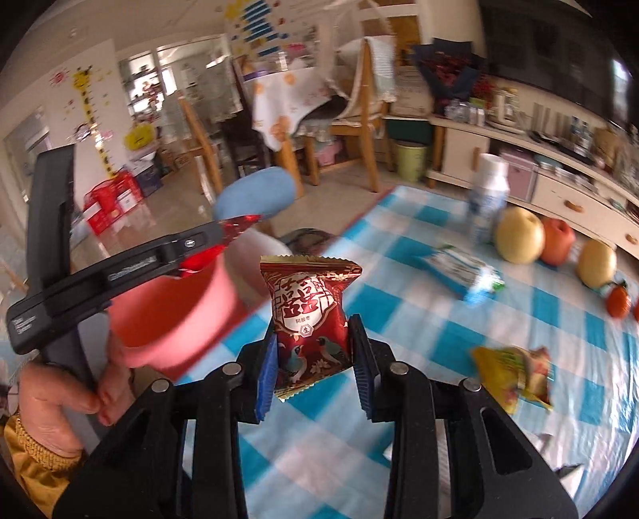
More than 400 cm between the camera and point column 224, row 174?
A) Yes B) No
B) No
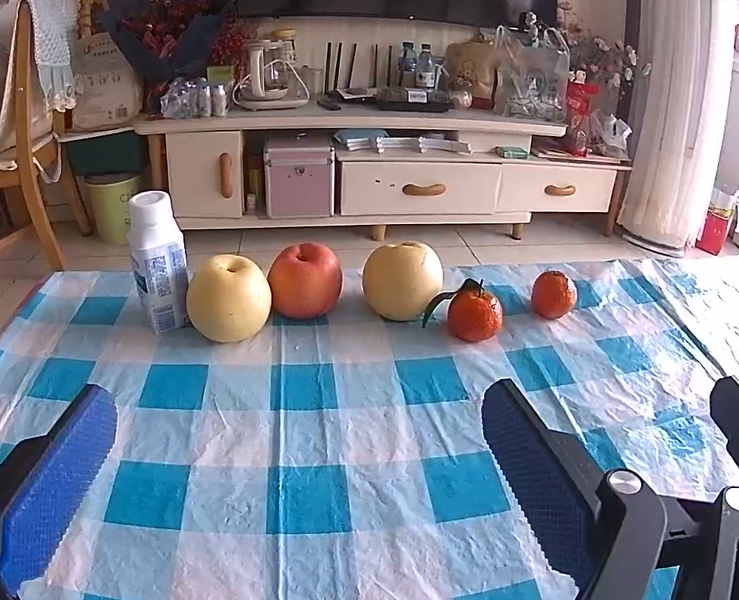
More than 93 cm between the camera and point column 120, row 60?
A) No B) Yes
B) Yes
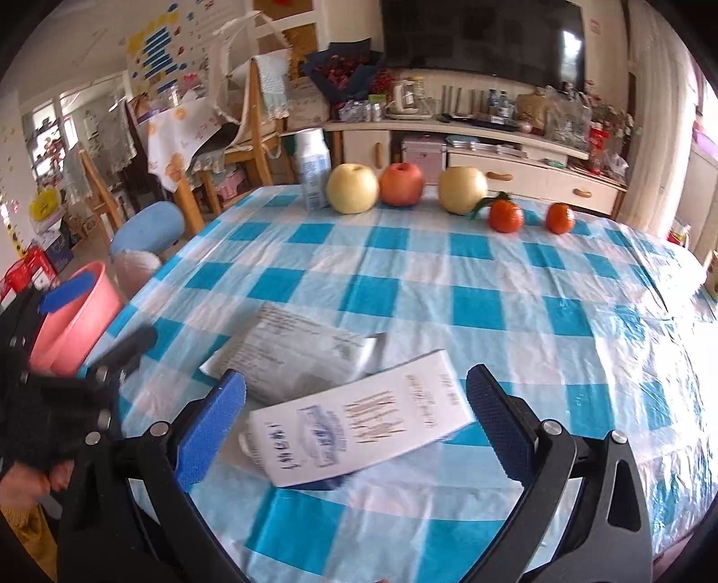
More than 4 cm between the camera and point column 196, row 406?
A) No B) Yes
B) Yes
